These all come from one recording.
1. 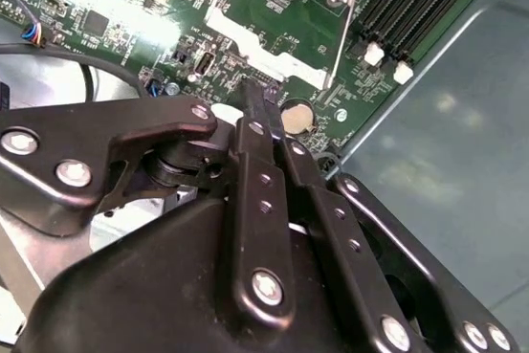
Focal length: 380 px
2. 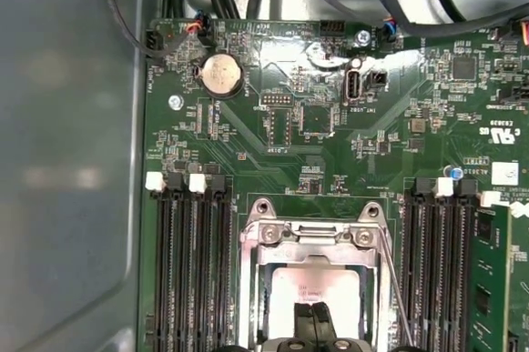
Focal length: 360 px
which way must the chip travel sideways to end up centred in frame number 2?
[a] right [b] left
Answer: b
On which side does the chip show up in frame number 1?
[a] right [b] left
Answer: b
